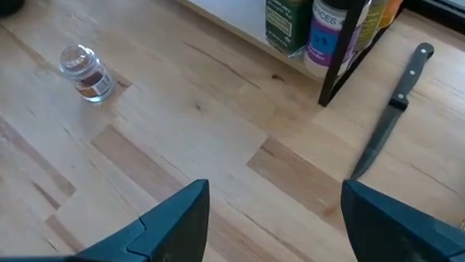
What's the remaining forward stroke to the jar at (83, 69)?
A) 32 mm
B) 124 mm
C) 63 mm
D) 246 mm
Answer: D
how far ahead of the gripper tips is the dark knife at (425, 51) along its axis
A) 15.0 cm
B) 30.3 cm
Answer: B
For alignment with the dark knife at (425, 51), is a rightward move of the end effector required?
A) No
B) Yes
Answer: B
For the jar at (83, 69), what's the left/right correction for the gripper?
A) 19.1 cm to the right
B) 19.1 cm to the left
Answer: B
